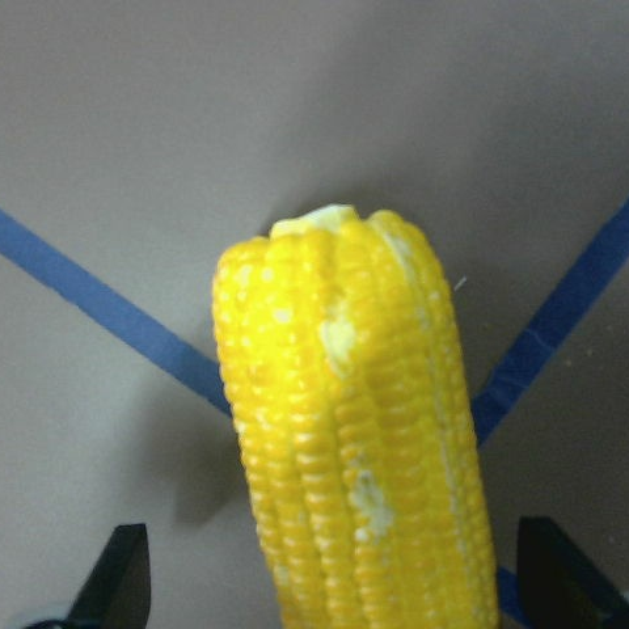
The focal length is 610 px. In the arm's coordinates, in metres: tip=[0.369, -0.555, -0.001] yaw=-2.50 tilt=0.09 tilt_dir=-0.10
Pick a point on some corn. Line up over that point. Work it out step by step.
Corn: at (337, 334)
Spot straight below the gripper: (328, 534)
Offset right in the image ≈ 0.002 m
Offset up in the image ≈ 0.057 m
Image right, in the arm's axes = (cos(yaw), sin(yaw)) = (cos(-2.50), sin(-2.50)) = (-0.801, -0.598)
Image up, in the arm's axes = (-sin(yaw), cos(yaw)) = (0.598, -0.801)
Move = offset right * image right + offset up * image up = 0.002 * (-0.801, -0.598) + 0.057 * (0.598, -0.801) = (0.032, -0.047) m
Goal = tip + move = (0.369, -0.555) + (0.032, -0.047) = (0.401, -0.602) m
Length of the move = sqrt(0.032^2 + (-0.047)^2) = 0.057 m
Already lined up (within 0.02 m)? 0.057 >= 0.02, so no
